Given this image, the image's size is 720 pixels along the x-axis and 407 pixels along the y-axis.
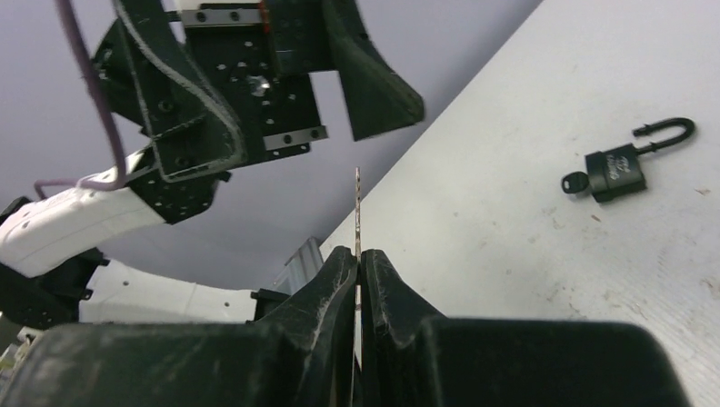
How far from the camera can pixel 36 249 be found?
38.5cm

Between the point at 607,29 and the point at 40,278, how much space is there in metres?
0.77

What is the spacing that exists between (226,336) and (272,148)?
228 millimetres

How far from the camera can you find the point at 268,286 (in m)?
0.87

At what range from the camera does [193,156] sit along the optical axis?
8.21 inches

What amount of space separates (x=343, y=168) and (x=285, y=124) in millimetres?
533

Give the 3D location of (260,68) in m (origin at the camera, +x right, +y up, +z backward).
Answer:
(-0.064, 0.087, -0.255)

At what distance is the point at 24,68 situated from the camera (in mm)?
576

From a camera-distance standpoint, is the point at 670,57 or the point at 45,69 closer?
the point at 670,57

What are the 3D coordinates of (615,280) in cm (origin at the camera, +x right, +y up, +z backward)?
(24.5, -7.4, -37.1)

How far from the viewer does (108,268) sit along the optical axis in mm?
460

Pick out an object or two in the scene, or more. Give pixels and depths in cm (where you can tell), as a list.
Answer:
- thin silver key [357, 208]
- black padlock [615, 172]: 40.1 cm

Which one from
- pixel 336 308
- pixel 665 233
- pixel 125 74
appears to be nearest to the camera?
pixel 336 308

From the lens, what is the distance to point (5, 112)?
23.52 inches

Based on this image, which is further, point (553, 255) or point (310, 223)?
point (310, 223)

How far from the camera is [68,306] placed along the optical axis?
433 mm

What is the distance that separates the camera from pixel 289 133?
0.26 metres

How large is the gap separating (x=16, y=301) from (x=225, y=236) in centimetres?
40.0
